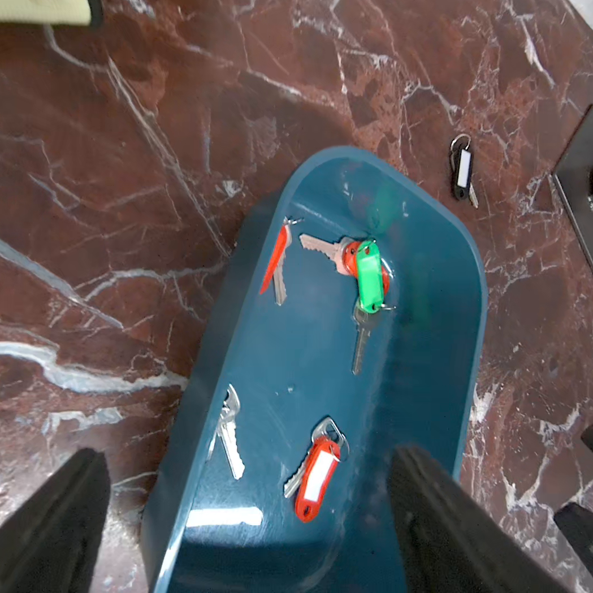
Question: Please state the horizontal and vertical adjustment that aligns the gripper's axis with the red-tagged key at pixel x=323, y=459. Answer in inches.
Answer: 1.9 inches to the right / 5.4 inches down

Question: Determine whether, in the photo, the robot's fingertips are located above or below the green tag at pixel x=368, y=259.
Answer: below

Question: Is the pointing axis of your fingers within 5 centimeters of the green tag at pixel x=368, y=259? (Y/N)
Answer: N

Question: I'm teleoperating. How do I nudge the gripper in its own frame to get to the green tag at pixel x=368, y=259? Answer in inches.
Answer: 3.4 inches to the right / 1.5 inches down / 7.0 inches forward

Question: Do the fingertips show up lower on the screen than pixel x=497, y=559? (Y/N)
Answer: N

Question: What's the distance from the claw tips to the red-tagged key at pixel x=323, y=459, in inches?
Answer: 7.0 inches

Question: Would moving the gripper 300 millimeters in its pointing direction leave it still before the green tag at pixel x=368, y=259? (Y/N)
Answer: N

